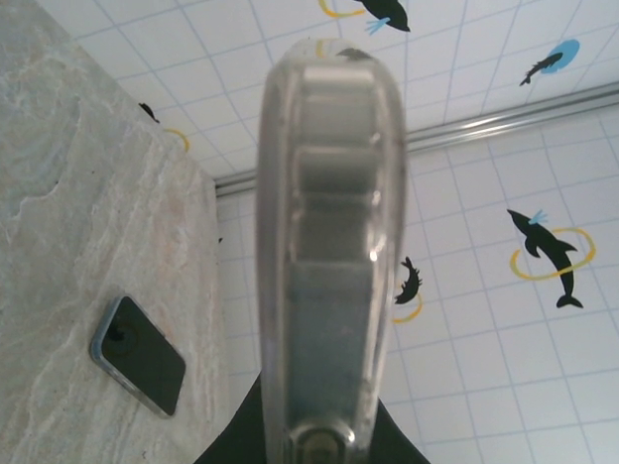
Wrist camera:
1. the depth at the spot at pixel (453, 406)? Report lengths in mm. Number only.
613
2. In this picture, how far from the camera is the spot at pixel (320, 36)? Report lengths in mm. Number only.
496
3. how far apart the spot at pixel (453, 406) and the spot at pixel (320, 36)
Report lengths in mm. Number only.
580
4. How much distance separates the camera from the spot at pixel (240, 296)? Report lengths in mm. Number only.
734
